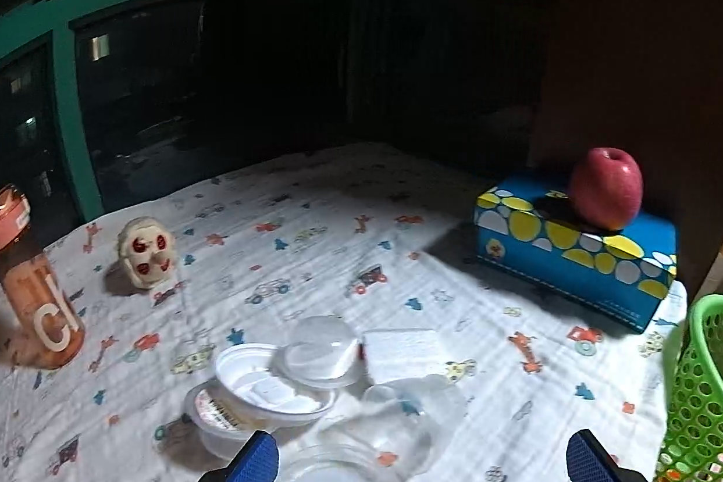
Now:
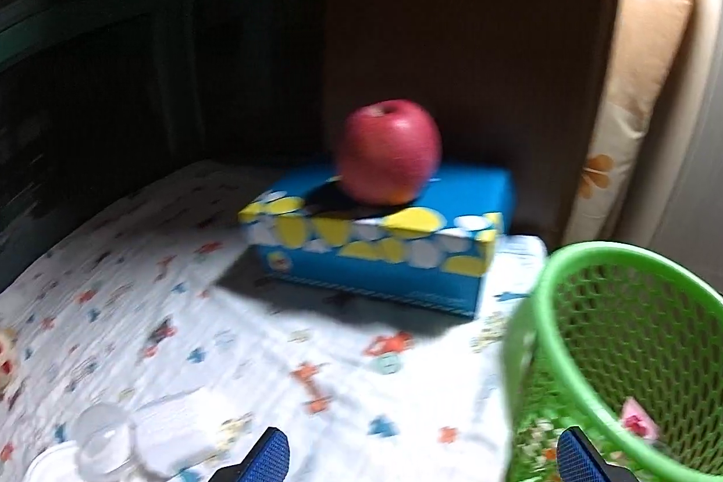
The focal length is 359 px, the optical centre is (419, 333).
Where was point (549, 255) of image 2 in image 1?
[692, 299]
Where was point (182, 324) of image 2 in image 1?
[394, 275]
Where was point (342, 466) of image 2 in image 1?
[554, 414]
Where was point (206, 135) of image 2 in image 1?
[383, 120]
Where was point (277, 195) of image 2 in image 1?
[505, 193]
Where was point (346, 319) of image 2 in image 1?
[548, 308]
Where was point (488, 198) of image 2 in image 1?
[666, 243]
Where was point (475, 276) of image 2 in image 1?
[658, 298]
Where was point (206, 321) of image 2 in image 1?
[420, 278]
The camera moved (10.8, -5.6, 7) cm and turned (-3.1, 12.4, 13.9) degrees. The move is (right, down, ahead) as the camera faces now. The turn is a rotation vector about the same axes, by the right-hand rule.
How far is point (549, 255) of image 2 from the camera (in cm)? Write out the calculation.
Match in image 1: (692, 299)
Lens distortion: too large to triangulate
Depth by eye ≈ 39.9 cm
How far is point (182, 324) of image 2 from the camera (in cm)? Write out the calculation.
Match in image 1: (394, 275)
Lens distortion: too large to triangulate
Depth by eye ≈ 29.7 cm
